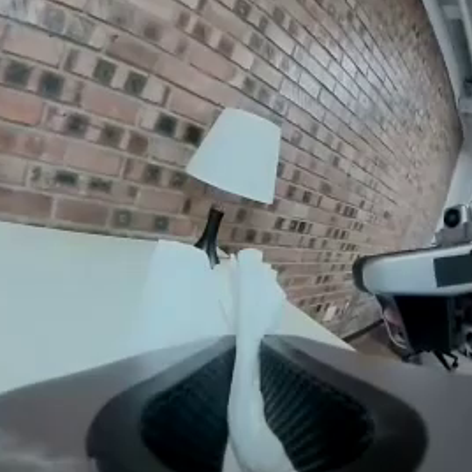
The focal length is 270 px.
**Question:** how wide the white shade at column 238, row 154 is in meters? Digits only.
**Answer:** 0.170

